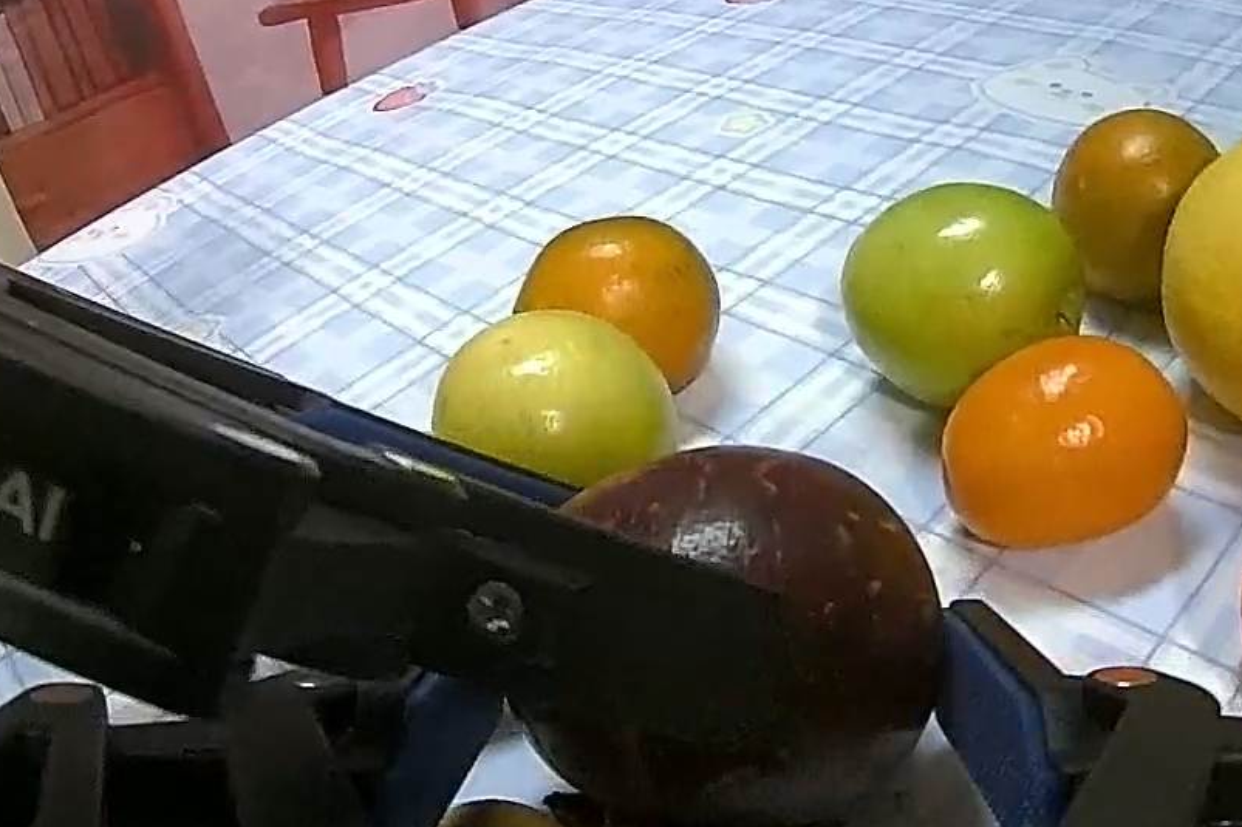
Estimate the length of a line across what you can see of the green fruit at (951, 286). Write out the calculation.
Real span ≈ 4.5 cm
Endpoints: (857, 342), (1060, 223)
Apparent span = √((1060 − 857)² + (342 − 223)²) = 235 px
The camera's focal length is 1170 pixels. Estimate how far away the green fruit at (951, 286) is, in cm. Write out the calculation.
Distance from the camera = focal length × real span ÷ apparent span = 1170 × 4.5 ÷ 235 = 22.4 cm
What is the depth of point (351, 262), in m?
0.344
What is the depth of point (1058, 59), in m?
0.374
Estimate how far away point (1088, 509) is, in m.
0.181
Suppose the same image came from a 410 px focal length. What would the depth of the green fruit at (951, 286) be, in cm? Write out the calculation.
Distance from the camera = focal length × real span ÷ apparent span = 410 × 4.5 ÷ 235 = 7.9 cm
